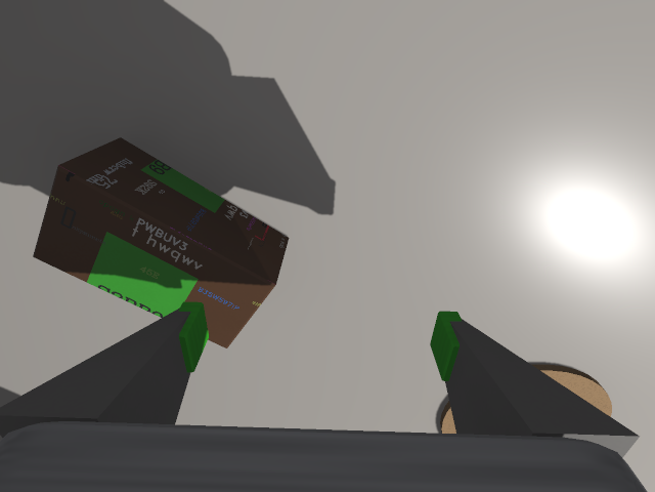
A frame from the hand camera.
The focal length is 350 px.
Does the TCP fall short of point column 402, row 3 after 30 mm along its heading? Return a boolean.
True
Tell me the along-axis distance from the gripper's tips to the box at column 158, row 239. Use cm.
1.5
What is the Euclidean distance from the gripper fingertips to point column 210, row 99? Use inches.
3.4
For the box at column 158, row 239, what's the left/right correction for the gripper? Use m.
0.052 to the left
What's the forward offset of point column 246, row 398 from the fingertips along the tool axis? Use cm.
5.2
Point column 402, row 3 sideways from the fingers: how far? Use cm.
2.4 to the right
